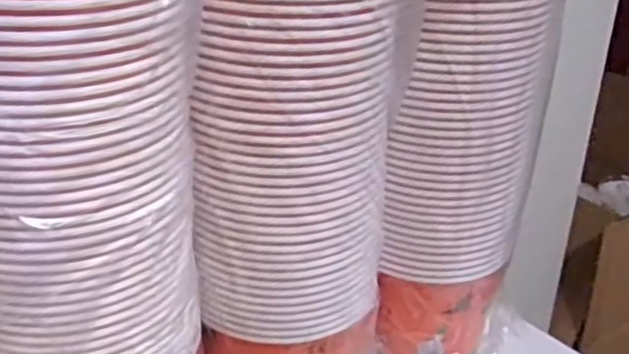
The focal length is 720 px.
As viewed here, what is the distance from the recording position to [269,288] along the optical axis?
0.527m

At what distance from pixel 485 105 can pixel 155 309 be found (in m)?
0.291

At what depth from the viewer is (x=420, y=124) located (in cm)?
57.2

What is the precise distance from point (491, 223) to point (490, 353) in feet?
0.629

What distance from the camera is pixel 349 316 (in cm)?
56.3

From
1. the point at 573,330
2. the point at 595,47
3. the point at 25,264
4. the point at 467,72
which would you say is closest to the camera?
the point at 25,264

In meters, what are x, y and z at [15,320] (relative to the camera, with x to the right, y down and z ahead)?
(-0.182, 0.088, 0.429)

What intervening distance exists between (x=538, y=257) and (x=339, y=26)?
2.584 feet

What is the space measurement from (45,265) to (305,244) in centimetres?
18.0

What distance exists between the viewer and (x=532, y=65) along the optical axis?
563 mm

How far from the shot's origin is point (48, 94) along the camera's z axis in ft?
1.197

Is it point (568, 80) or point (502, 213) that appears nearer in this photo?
point (502, 213)

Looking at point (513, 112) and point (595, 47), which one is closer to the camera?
point (513, 112)

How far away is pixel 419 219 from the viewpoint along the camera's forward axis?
0.603 m

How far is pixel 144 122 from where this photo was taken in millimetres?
410

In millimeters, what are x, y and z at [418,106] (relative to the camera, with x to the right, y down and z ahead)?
(81, -55, 566)

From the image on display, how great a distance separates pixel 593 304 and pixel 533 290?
93 mm

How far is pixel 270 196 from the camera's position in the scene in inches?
19.61

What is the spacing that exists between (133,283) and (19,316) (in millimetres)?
69

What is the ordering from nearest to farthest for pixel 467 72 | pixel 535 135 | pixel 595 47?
pixel 467 72, pixel 535 135, pixel 595 47

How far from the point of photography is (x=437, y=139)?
57.6 centimetres

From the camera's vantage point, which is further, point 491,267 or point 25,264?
point 491,267

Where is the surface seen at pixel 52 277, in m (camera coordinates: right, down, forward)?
(-0.154, 0.059, 0.415)
